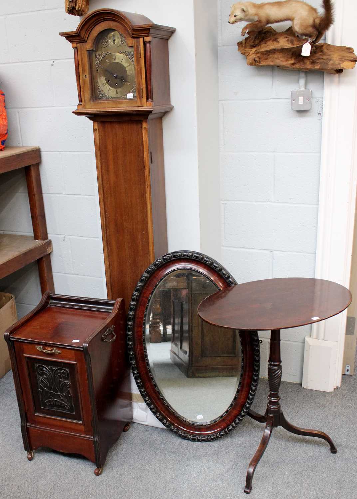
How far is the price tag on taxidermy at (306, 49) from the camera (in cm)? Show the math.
Edge pixels: (308, 39), (305, 56)
Real size: about 6.4 cm
Size in pixels = sqrt((308 - 305)^2 + (56 - 39)^2) = 17 px
Focal length: about 500 px
Distance = focal length * real size / size in pixels = 500 * 6.4 / 17 = 188.2 cm
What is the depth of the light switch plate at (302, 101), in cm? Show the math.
Edge pixels: (301, 89), (301, 111)
Real size: about 9.2 cm
Size in pixels = 111 - 89 = 22 px
Distance = focal length * real size / size in pixels = 500 * 9.2 / 22 = 209.1 cm
